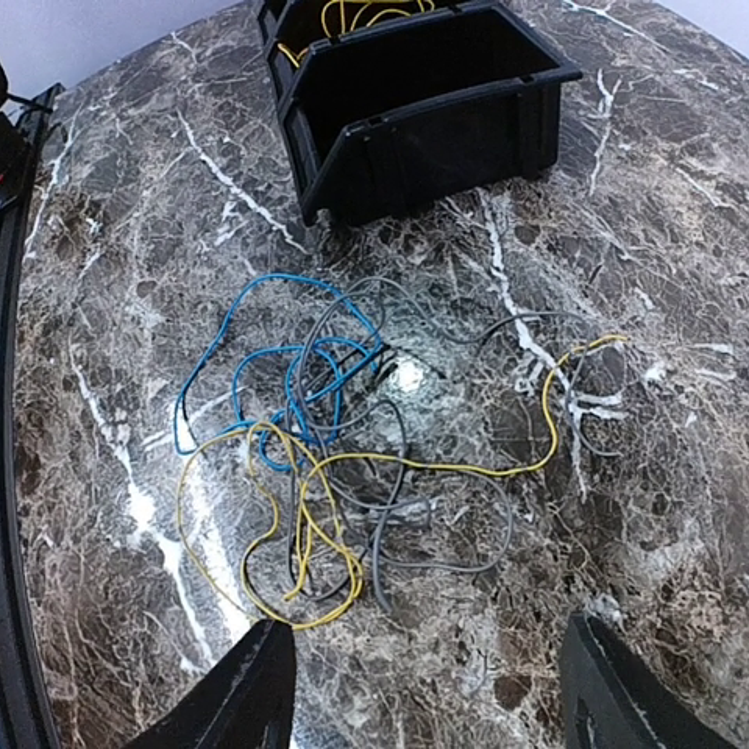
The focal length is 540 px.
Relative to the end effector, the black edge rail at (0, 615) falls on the left.
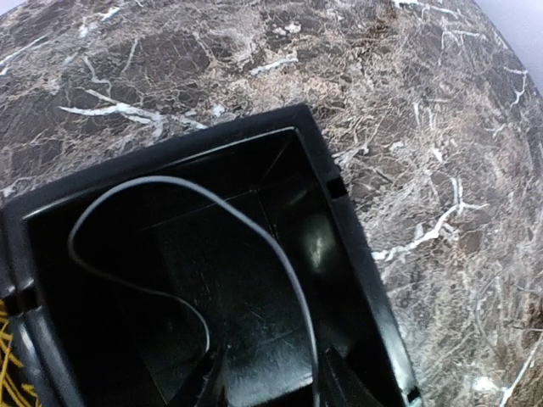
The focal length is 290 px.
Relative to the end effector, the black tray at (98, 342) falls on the left.
